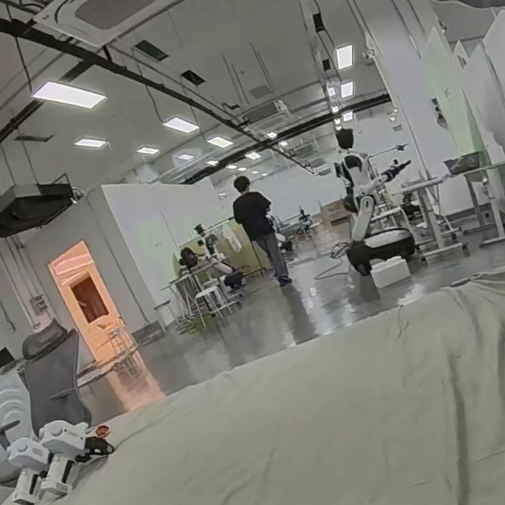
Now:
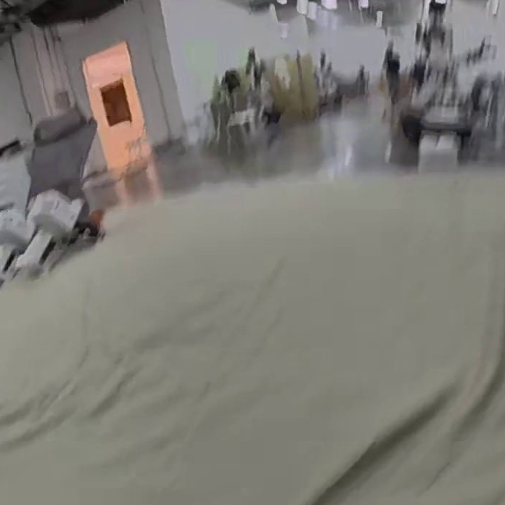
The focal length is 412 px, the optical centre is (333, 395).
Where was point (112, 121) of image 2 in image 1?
[89, 317]
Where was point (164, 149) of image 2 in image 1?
[143, 334]
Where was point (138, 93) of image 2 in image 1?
[106, 287]
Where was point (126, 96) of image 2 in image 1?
[97, 290]
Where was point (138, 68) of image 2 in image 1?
[100, 262]
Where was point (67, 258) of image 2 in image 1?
[86, 475]
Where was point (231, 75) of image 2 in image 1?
[187, 252]
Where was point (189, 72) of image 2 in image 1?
[148, 256]
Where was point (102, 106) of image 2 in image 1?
[77, 302]
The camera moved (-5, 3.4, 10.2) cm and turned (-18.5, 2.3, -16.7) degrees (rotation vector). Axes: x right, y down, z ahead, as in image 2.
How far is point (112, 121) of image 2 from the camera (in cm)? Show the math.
Same point in image 1: (89, 317)
Lens distortion: too large to triangulate
Depth ≈ 539.3 cm
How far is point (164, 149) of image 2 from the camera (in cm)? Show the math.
Same point in image 1: (143, 334)
Lens distortion: too large to triangulate
Depth ≈ 582.8 cm
